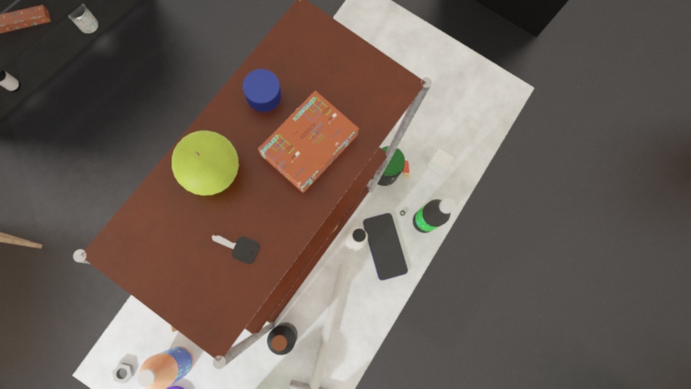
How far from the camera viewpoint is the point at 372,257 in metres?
1.193

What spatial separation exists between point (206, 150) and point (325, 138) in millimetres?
132

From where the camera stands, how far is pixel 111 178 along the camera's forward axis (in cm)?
187.3

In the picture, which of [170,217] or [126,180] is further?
[126,180]

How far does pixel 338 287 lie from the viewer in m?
1.156

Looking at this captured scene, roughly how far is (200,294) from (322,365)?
2.151 ft

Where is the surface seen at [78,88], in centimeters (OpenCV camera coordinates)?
(-105.8, -42.0, 193.6)

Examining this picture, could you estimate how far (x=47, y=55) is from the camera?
1940 millimetres

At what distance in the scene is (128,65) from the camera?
6.451 feet

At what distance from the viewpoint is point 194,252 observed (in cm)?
54.7

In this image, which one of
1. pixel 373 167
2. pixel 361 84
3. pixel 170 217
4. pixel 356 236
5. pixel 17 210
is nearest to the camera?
pixel 170 217

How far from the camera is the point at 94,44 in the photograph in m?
1.976

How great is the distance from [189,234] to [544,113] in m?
1.828

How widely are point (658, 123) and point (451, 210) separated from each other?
5.103ft

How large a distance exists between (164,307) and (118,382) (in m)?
0.725

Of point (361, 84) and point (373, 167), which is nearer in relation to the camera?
point (361, 84)

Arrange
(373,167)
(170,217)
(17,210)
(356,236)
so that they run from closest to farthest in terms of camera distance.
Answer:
1. (170,217)
2. (373,167)
3. (356,236)
4. (17,210)

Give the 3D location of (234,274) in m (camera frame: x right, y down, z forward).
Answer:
(-0.123, 0.089, 0.545)

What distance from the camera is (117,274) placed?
53.8 cm

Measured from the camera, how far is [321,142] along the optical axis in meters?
0.552

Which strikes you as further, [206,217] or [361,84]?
[361,84]

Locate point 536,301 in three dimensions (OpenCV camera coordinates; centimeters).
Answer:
(73.1, 40.9, 187.3)

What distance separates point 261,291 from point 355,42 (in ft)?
1.059
